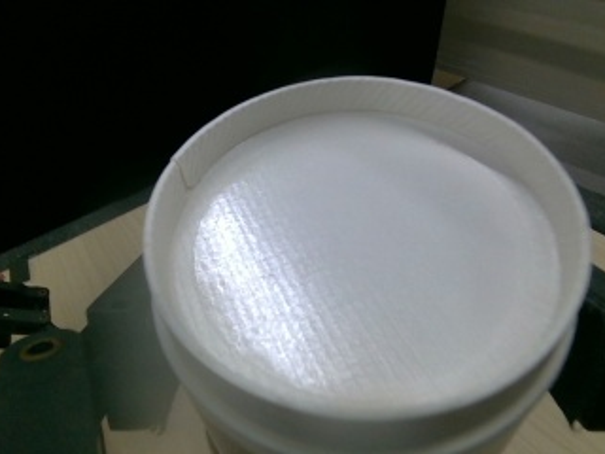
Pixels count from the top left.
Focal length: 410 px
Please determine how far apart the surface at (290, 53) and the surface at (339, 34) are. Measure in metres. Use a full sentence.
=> A string stretched from the surface at (290, 53) to the surface at (339, 34) would measure 0.147 metres.
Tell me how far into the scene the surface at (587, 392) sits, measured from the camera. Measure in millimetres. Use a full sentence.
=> In this image, the depth of the surface at (587, 392) is roughly 70 millimetres.
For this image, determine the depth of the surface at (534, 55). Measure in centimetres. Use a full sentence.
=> The range from the camera to the surface at (534, 55) is 139.5 centimetres.
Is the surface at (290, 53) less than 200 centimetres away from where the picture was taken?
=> Yes
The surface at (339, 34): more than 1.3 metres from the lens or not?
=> No
